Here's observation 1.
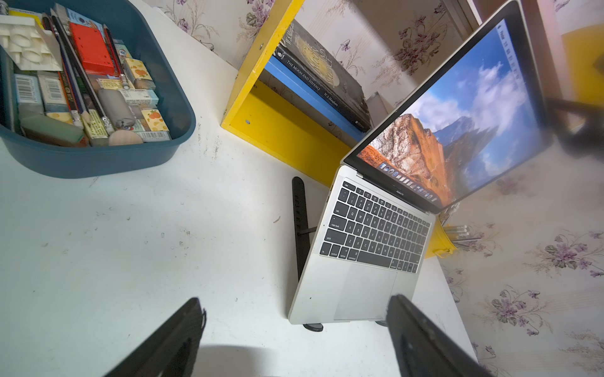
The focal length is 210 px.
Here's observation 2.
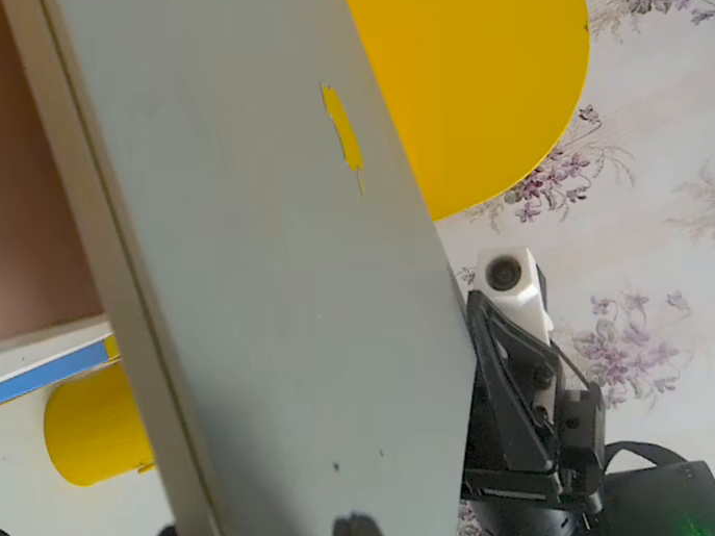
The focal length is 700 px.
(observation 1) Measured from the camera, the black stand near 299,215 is 39.4cm away.
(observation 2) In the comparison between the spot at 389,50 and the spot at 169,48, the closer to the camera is the spot at 169,48.
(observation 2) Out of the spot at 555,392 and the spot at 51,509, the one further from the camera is the spot at 51,509.
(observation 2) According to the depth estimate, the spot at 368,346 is 18.3cm from the camera.
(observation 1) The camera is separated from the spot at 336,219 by 29.3cm.
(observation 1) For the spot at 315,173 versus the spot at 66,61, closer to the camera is the spot at 66,61.
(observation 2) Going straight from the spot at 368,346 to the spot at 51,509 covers 55.0cm.
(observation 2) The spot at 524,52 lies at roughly 43.5cm from the camera.
